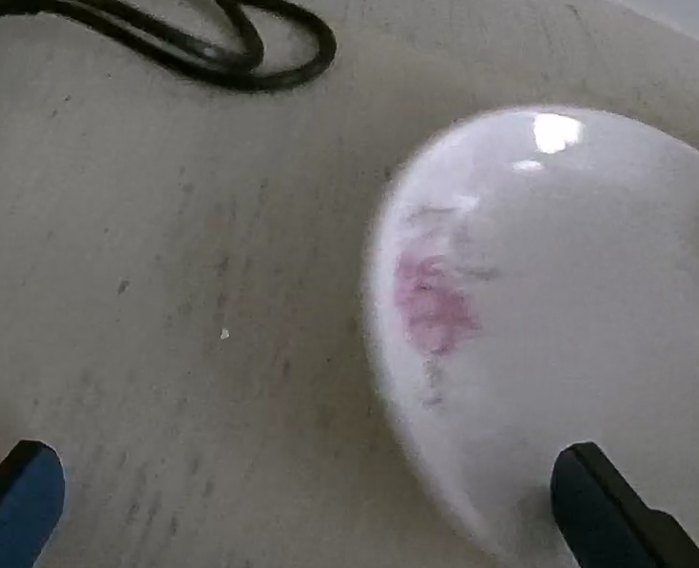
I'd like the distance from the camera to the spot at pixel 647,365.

about 15 cm

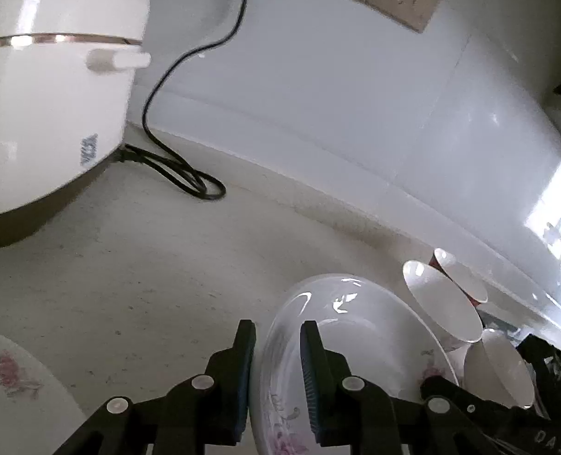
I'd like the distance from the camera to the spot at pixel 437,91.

about 34 cm

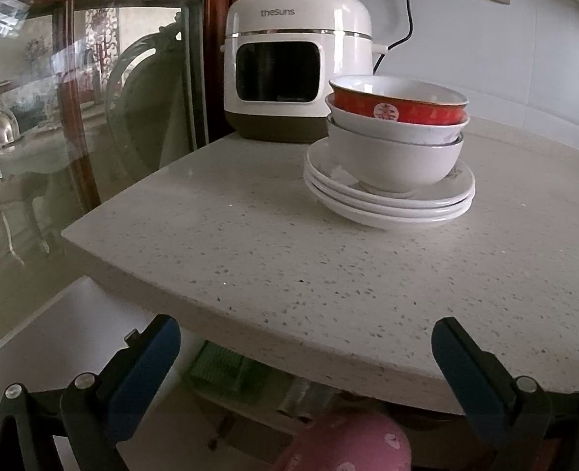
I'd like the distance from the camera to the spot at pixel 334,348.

about 13 cm

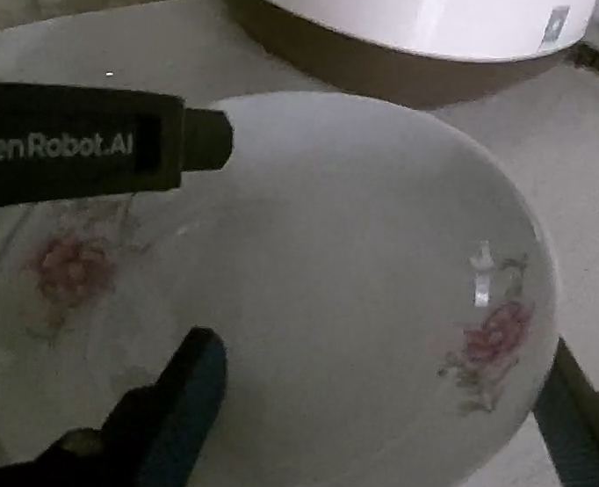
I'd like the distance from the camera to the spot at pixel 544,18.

about 25 cm

